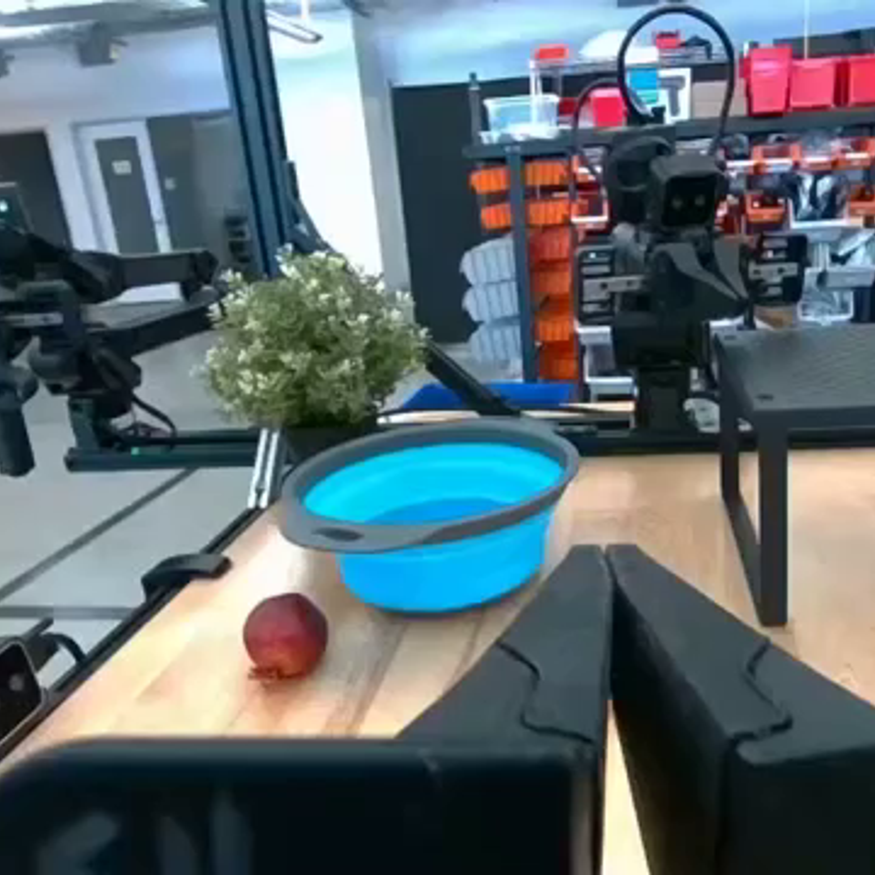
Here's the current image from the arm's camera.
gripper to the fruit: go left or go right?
left
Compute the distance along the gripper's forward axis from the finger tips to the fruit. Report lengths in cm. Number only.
28.4
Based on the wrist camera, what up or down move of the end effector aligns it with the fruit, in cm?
down: 19.8
